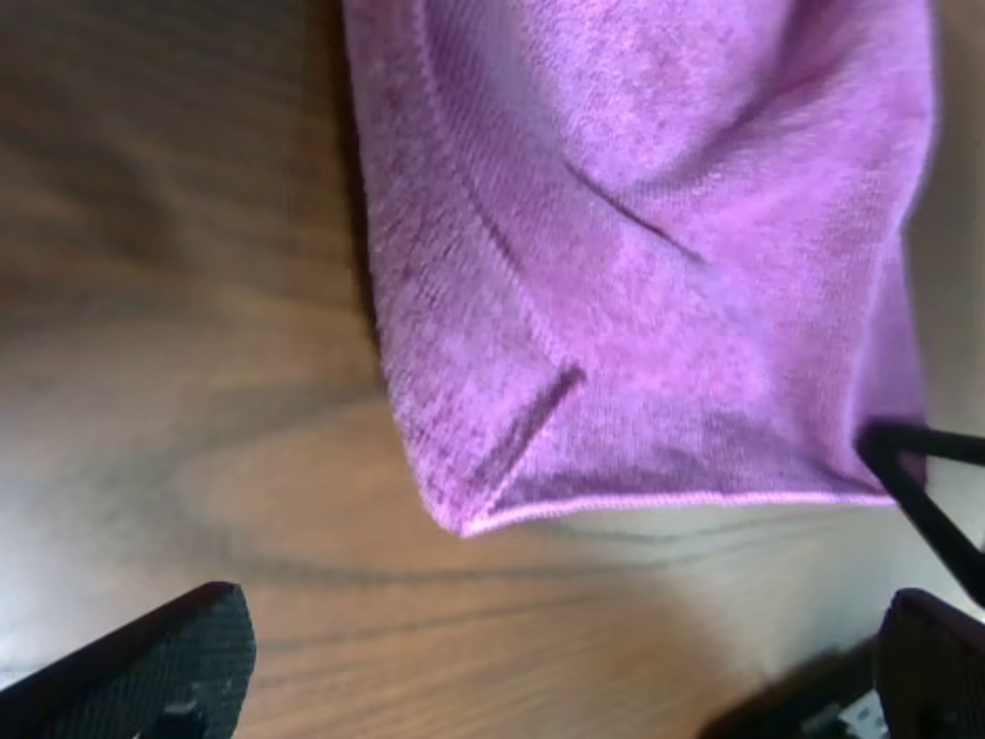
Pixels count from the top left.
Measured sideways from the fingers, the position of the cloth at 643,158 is 27 mm to the right.
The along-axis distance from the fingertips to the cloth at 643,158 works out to 147 mm.
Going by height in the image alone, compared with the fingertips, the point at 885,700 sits lower.
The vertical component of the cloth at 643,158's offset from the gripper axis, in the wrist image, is 41 mm up.
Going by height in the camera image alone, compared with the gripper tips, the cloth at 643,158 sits higher.
